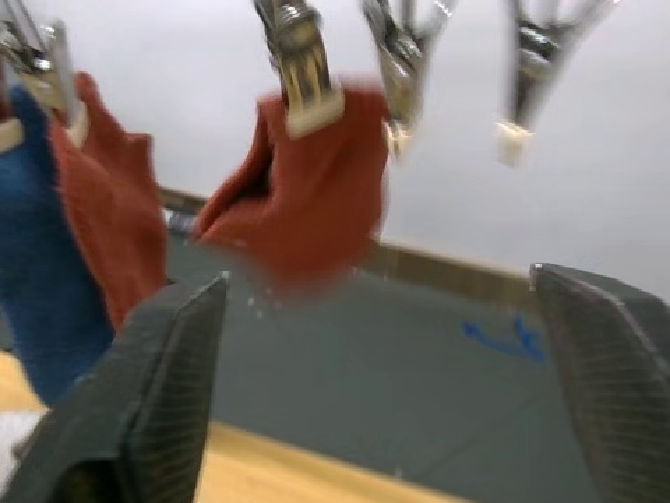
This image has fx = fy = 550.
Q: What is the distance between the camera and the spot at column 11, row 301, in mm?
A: 259 millimeters
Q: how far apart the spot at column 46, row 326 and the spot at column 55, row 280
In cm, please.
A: 2.6 centimeters
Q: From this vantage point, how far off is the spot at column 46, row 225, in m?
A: 0.248 meters
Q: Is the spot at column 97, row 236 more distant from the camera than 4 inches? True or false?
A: True
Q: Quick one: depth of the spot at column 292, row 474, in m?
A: 0.285 meters
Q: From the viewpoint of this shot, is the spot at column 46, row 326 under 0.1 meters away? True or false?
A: False
